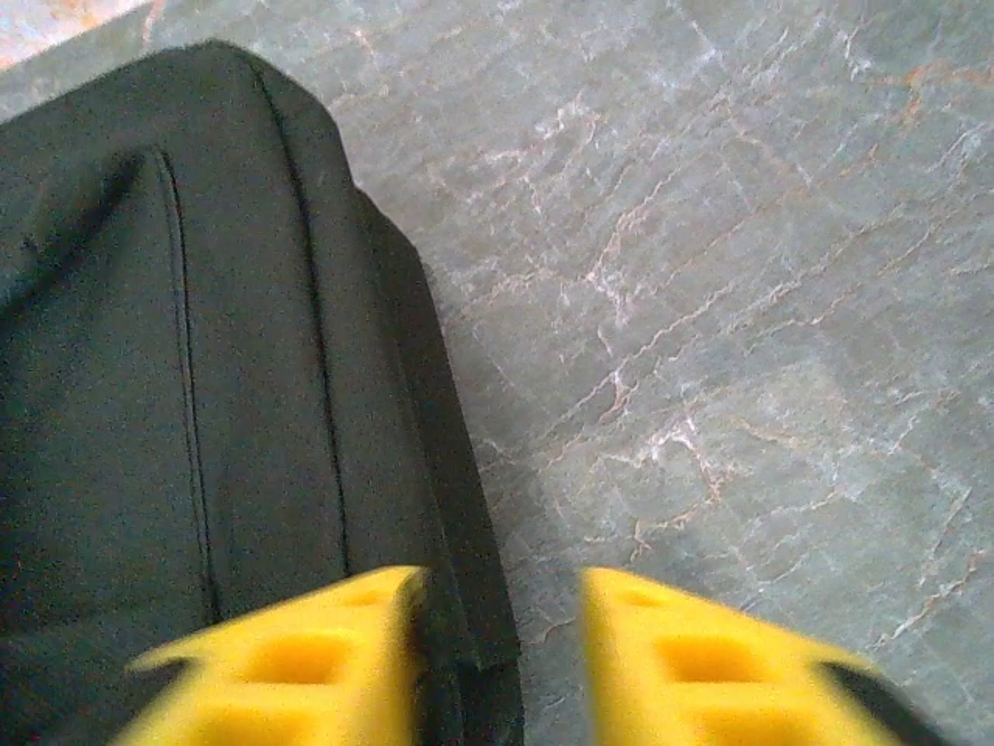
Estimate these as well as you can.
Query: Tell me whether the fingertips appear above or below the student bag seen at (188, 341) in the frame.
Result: below
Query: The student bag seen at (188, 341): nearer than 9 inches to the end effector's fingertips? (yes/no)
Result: yes
